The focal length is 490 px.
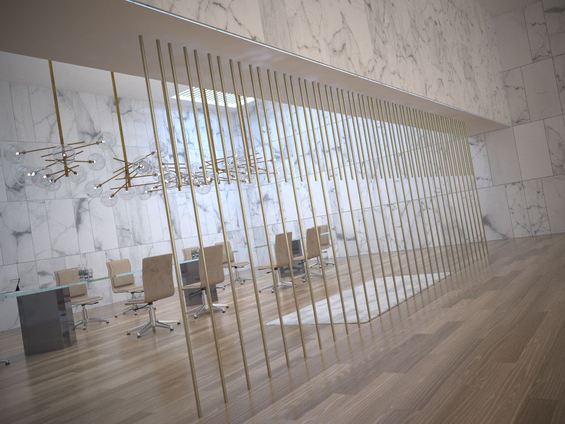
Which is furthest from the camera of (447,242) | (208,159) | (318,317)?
(208,159)

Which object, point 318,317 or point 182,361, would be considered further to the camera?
point 318,317

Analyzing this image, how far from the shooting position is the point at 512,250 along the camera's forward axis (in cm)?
895

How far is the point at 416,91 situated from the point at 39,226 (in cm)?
808

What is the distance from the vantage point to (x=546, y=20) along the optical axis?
1047 centimetres

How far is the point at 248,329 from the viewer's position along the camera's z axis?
563cm

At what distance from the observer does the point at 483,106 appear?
907 cm

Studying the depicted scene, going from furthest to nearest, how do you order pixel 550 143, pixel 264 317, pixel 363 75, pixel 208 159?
pixel 208 159 → pixel 550 143 → pixel 264 317 → pixel 363 75

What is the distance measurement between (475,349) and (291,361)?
4.65 ft

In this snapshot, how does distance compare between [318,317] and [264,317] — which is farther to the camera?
[264,317]

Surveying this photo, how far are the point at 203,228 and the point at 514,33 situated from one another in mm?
9182

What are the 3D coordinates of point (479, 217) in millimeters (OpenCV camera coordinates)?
(4659, 124, 11557)

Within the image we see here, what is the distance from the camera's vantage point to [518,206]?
11044 mm

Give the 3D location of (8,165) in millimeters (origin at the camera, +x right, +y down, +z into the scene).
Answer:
(-5565, -945, 9920)

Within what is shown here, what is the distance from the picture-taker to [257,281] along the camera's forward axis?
1099cm

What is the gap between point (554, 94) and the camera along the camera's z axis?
1047cm

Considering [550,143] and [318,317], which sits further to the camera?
[550,143]

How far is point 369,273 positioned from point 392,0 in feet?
15.8

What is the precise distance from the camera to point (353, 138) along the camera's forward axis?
43.9ft

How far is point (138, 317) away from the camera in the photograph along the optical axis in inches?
324

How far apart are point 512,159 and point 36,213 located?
1044 centimetres

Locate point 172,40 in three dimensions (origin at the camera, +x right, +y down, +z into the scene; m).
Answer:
(-0.77, -1.20, 3.42)

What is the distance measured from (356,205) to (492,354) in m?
10.2
